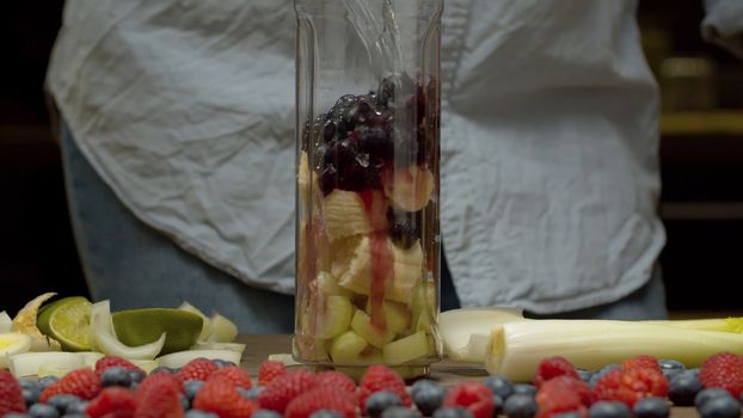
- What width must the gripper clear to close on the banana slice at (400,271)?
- 2.9 cm
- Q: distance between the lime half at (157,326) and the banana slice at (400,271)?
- 16.9 cm
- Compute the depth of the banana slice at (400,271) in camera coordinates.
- 101.0 cm
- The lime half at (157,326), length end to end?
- 4.7 cm
